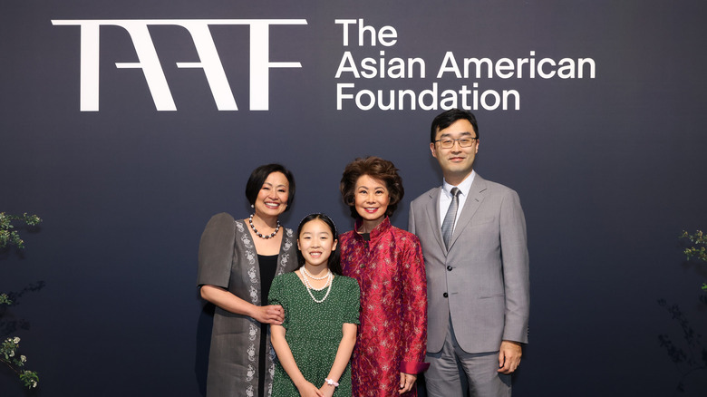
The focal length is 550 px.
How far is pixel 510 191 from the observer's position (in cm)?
265

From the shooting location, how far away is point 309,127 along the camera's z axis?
3.50m

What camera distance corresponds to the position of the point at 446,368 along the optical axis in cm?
263

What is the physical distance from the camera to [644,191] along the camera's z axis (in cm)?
348

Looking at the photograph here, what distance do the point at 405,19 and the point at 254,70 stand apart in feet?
3.32

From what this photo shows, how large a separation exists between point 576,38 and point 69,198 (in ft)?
11.1

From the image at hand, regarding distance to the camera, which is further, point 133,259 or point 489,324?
point 133,259

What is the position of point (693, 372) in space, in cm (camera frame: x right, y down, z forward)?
(213, 109, 345)

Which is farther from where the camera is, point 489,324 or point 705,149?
point 705,149

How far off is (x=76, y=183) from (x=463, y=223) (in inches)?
97.6

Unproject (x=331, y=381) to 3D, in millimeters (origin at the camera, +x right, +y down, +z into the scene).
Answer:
(-96, 792, 2385)

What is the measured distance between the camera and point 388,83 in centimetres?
348

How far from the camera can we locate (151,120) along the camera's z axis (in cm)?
351

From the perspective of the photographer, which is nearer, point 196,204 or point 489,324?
point 489,324

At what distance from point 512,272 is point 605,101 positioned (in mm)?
1598

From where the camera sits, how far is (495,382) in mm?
2568

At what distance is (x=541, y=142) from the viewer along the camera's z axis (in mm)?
3484

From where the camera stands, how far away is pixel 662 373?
3459 mm

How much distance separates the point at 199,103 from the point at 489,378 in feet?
7.73

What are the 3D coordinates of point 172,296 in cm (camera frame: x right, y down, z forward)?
(-115, 63, 350)

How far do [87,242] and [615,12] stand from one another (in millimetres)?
3670
